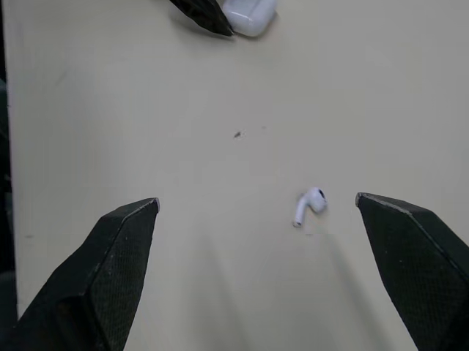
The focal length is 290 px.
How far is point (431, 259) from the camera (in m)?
0.07
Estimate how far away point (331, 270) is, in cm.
15.5
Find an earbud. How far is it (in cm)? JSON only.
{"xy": [314, 198], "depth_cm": 18.3}
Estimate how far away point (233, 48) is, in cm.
25.0
